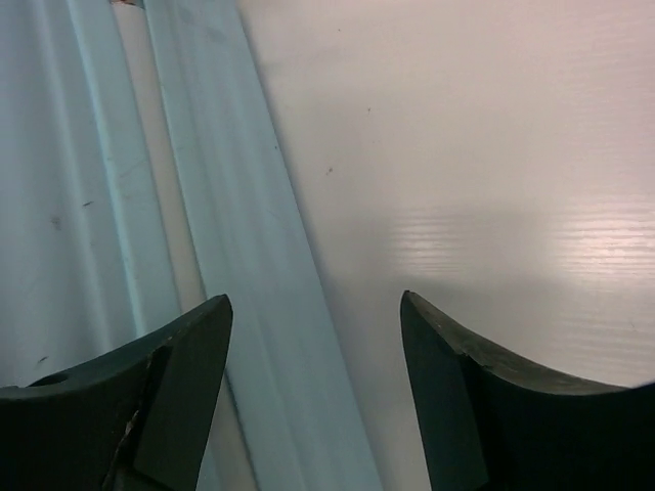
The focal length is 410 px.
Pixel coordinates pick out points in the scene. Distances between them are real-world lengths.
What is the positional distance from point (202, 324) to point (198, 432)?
1.17 inches

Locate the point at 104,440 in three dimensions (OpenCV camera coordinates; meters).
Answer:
(-0.037, 0.032, 0.068)

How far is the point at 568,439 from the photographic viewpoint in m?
0.051

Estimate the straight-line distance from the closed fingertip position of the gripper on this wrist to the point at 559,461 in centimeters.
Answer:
10.3

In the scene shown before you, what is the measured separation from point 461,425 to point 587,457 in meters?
0.037

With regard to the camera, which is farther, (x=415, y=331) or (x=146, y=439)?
(x=415, y=331)

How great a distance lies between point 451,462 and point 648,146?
0.188 metres

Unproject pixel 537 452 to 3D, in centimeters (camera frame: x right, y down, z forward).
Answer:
(3.0, 2.9, 5.6)

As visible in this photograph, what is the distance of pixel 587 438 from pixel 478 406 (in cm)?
2.7

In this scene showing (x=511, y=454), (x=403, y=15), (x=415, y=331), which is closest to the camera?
(x=511, y=454)

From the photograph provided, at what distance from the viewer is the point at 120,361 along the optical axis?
0.086 meters

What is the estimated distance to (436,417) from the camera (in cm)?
10.2

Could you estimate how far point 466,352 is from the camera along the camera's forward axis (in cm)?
8.8

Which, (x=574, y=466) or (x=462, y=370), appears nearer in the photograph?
(x=574, y=466)

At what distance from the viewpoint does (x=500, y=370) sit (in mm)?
77

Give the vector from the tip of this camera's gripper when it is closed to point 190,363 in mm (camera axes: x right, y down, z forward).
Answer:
(-30, 11, -42)

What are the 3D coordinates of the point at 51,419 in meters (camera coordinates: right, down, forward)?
(-0.037, 0.023, 0.055)

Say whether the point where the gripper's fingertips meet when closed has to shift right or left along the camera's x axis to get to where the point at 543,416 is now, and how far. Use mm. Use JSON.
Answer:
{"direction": "right", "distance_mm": 33}

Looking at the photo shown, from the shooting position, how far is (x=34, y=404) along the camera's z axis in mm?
52

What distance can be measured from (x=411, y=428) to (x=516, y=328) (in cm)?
7.8

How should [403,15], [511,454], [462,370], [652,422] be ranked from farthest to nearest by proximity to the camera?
[403,15] > [462,370] > [511,454] > [652,422]

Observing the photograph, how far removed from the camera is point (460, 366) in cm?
8.4

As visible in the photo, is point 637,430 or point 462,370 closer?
point 637,430

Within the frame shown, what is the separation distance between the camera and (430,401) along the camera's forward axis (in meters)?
0.109

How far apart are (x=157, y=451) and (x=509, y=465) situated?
0.070 meters

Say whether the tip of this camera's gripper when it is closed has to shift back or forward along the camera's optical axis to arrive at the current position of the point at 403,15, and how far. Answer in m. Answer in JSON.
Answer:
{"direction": "forward", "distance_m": 0.092}

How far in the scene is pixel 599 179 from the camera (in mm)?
197
